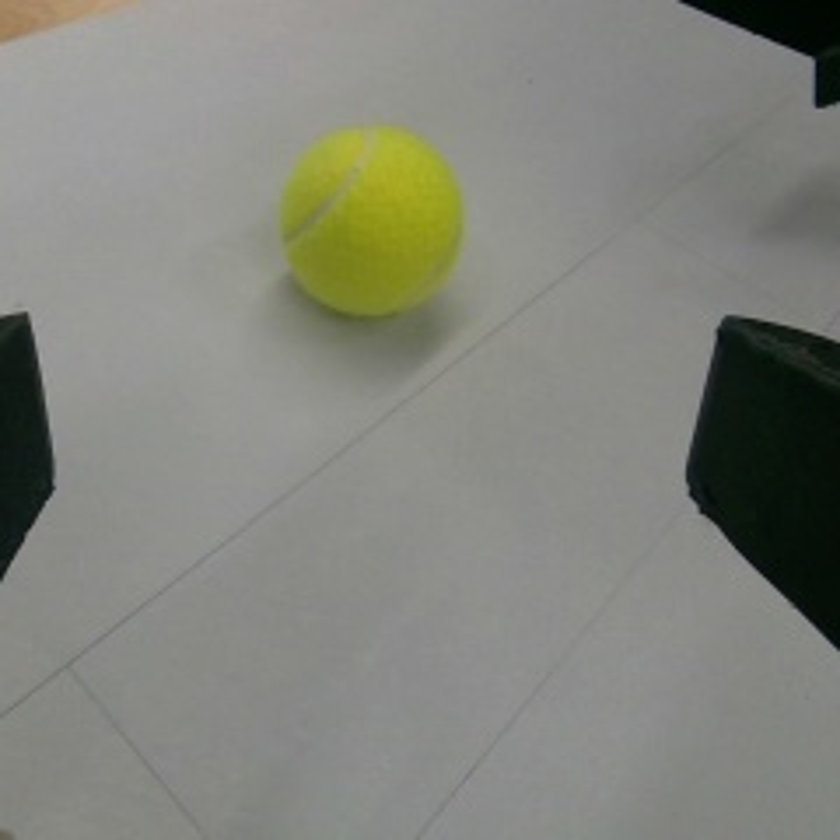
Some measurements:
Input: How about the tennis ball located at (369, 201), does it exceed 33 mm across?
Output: Yes
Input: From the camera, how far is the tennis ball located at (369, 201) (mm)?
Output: 245
